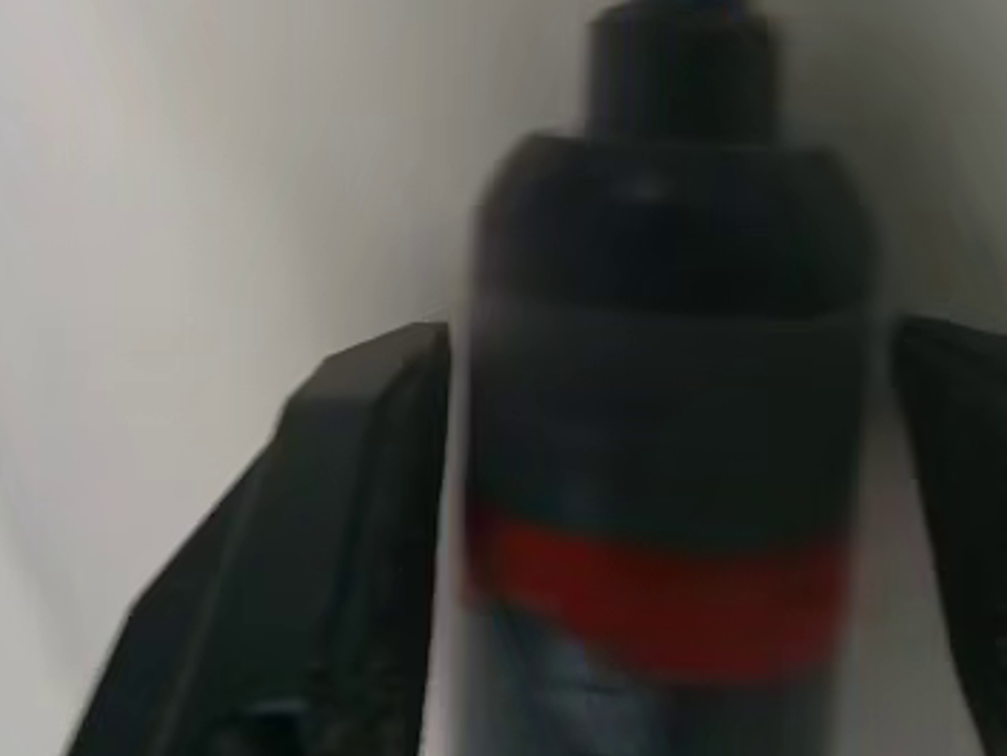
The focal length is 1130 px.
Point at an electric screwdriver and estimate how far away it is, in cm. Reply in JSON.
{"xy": [657, 540], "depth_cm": 8.3}
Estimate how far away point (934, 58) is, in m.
0.095
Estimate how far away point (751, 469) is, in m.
0.082
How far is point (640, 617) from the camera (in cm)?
8.4
